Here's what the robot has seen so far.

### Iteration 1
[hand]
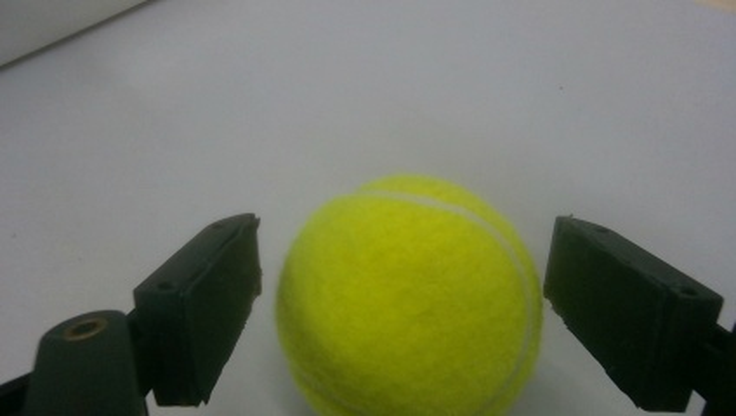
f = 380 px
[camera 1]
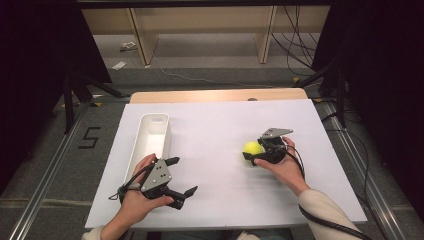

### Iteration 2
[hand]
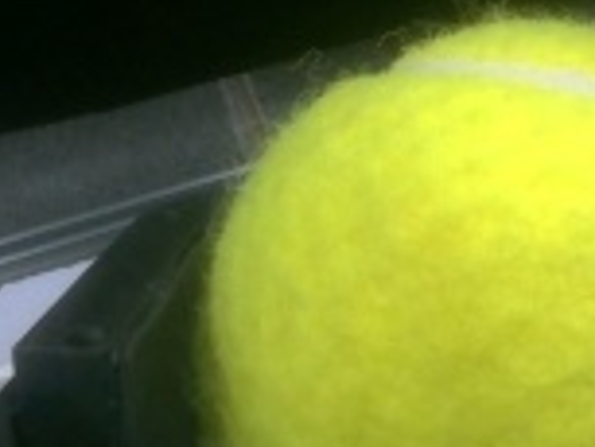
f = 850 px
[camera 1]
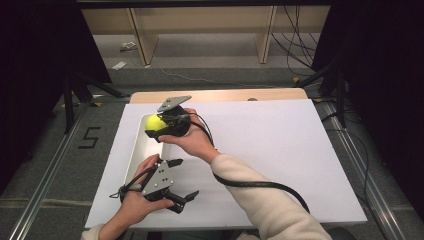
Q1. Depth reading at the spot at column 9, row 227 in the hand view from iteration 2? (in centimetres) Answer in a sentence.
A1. The spot at column 9, row 227 in the hand view from iteration 2 sits about 129 centimeters away.

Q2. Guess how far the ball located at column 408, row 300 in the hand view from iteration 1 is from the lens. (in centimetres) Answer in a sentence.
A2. The ball located at column 408, row 300 in the hand view from iteration 1 sits about 9 centimeters away.


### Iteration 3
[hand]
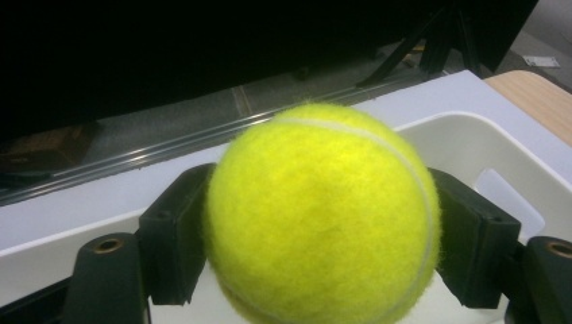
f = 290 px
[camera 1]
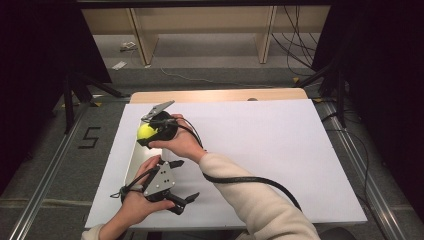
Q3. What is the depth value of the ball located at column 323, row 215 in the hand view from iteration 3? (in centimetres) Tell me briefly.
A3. Approximately 6 centimeters.

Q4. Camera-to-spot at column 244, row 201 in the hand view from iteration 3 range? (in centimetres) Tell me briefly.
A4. 7 centimeters.

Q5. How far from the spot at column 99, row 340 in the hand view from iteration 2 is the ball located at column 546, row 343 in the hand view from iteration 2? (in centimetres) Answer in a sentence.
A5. It comes to 4 centimeters.

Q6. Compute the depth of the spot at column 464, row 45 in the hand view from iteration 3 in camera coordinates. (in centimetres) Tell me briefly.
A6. Roughly 121 centimeters from the viewpoint.

